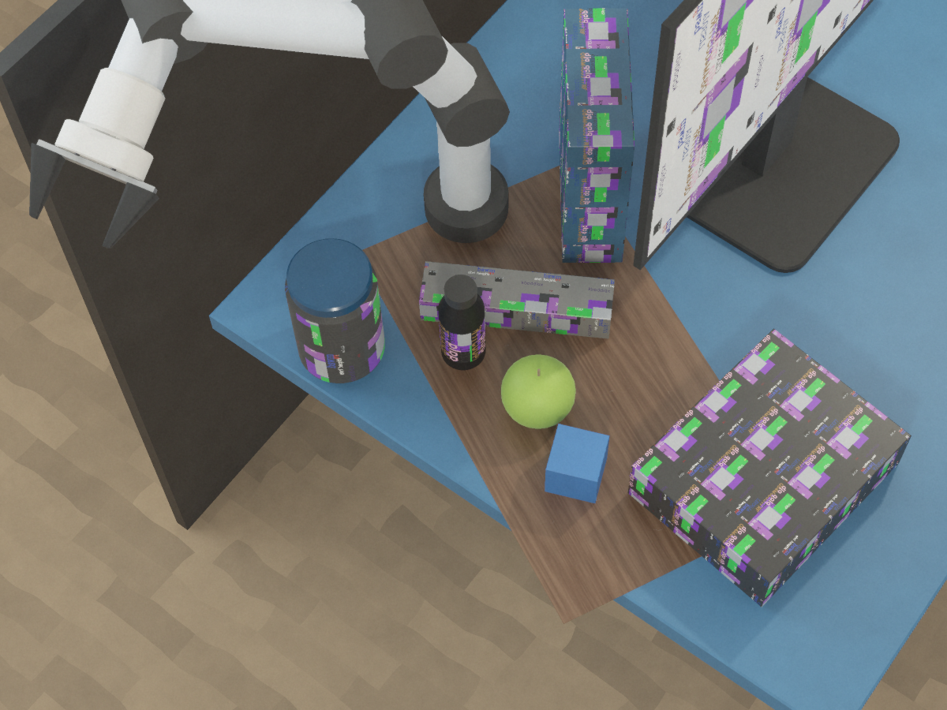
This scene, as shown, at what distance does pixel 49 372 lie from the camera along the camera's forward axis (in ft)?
8.41

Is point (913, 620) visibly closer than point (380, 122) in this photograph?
Yes

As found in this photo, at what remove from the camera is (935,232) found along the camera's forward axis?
5.696ft

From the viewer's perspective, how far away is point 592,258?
5.634ft

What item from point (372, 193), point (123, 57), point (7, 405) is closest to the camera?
point (123, 57)

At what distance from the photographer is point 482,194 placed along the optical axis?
1703mm

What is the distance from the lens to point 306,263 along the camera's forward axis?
1569mm

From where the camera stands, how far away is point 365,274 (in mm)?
1561

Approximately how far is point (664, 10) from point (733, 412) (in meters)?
0.53

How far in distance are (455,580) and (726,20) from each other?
120.9cm

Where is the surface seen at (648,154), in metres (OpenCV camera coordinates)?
(0.142, -0.163, 1.399)

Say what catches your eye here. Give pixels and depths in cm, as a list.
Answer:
- cube (576, 463): 156.5 cm
- box (527, 299): 166.2 cm

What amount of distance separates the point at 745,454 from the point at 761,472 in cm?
2.3

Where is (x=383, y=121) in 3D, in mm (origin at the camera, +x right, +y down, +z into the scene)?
(-118, -305, 2249)

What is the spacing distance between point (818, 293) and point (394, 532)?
0.91 m

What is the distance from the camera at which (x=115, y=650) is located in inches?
92.58

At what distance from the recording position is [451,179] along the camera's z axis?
5.495 ft

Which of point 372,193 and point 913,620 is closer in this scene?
point 913,620
